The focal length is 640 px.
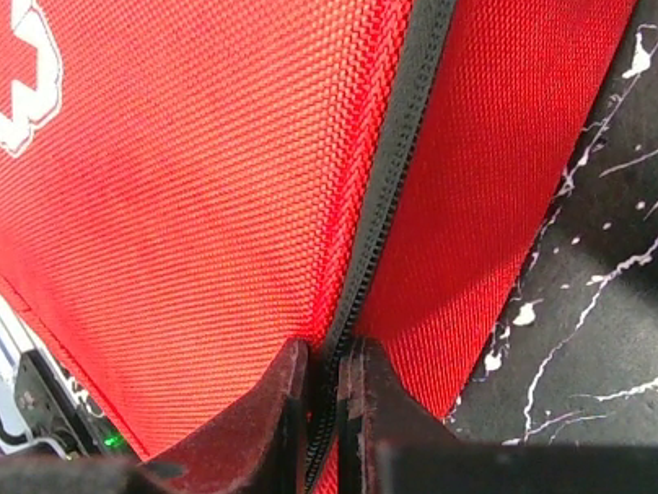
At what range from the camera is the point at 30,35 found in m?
0.170

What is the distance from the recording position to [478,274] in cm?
17.0

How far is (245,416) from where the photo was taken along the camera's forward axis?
0.093 meters

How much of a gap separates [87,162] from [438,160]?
9.3 centimetres

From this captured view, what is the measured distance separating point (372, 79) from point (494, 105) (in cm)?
3.8

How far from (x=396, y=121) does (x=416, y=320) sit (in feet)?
0.191

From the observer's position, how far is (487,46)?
125mm

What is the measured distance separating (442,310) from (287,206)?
56 millimetres

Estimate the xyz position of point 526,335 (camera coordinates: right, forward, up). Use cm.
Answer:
(6.5, 20.5, -2.9)

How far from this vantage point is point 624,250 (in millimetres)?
179

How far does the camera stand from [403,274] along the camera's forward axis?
14.1 centimetres

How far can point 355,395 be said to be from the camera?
4.04 inches

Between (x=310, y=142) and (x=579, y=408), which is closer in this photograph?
(x=310, y=142)

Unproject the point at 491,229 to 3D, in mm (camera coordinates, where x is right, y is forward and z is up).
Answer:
(42, 162, 5)

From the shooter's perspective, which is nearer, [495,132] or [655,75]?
[495,132]

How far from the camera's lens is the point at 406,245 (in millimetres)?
137

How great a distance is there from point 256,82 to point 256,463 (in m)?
0.078

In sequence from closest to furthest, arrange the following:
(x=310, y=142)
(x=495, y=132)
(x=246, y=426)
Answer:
(x=246, y=426)
(x=310, y=142)
(x=495, y=132)

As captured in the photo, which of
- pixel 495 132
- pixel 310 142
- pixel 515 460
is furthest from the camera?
pixel 495 132

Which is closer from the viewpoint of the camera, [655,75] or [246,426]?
[246,426]

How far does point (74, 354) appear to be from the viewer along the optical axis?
211 millimetres

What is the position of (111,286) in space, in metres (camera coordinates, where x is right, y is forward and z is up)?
(-0.060, 0.179, -0.011)

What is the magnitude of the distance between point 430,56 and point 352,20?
1.4cm
